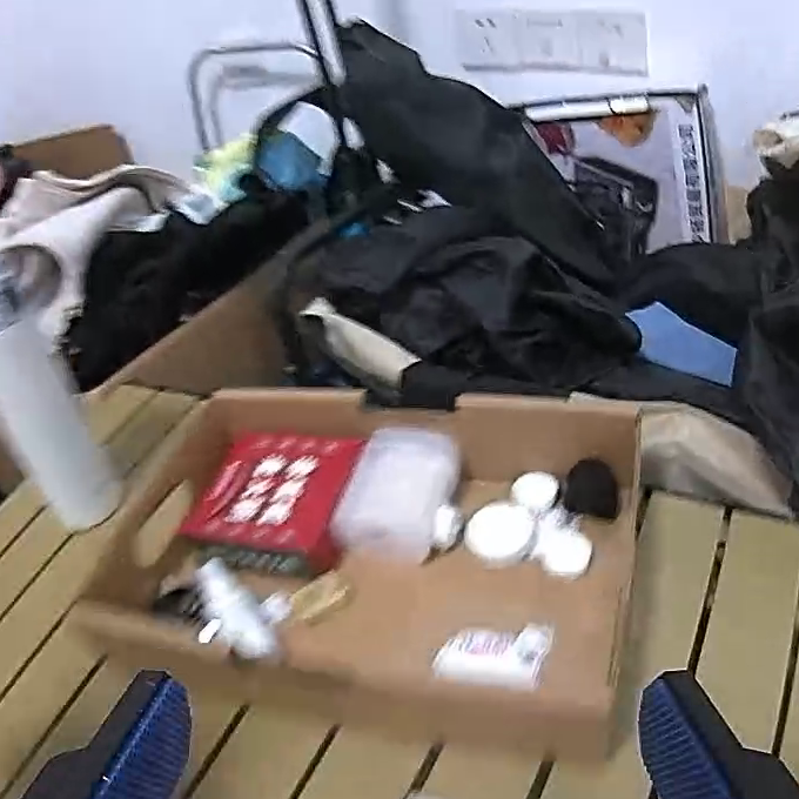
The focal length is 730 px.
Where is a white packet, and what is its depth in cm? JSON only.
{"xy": [494, 652], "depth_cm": 40.5}
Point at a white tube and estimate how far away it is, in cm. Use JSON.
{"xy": [233, 608], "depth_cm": 43.1}
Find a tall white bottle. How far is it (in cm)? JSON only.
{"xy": [29, 407], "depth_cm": 46.3}
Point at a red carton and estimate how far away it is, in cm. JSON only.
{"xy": [272, 492], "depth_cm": 48.2}
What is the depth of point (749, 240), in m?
0.663
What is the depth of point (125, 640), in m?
0.382
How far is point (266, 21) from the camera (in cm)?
90.6
